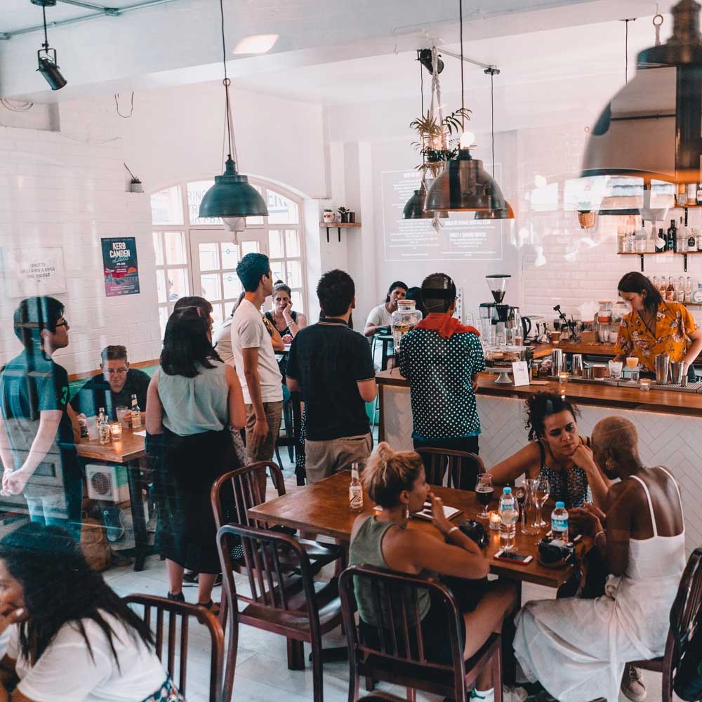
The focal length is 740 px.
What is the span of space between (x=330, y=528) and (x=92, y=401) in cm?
281

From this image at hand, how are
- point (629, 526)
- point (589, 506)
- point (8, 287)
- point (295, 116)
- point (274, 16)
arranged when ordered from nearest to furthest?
point (629, 526) → point (589, 506) → point (274, 16) → point (8, 287) → point (295, 116)

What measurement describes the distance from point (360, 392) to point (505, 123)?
17.1ft

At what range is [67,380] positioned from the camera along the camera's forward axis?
4.21m

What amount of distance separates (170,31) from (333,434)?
2.66 metres

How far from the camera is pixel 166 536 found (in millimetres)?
3955

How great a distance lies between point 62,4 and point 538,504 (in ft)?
13.1

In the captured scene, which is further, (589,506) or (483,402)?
(483,402)

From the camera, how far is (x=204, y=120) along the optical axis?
286 inches

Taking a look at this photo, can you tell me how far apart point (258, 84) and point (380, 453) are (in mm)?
5866

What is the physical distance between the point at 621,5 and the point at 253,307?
2476 mm

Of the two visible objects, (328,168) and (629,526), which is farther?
(328,168)

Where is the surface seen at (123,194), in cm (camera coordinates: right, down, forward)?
(-194, -134, 633)

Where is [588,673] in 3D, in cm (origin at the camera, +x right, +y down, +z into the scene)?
(86, 117, 268)

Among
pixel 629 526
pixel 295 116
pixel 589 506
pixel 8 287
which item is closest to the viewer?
pixel 629 526

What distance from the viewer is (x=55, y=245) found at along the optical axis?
18.4 feet

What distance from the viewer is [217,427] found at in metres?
3.75

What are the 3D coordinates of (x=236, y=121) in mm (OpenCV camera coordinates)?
(-1206, -2430, 7832)

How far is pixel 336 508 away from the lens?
3.26 metres

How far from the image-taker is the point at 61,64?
16.3ft

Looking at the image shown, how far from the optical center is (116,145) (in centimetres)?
624

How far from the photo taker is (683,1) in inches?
46.8

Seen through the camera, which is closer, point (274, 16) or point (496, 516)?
point (496, 516)
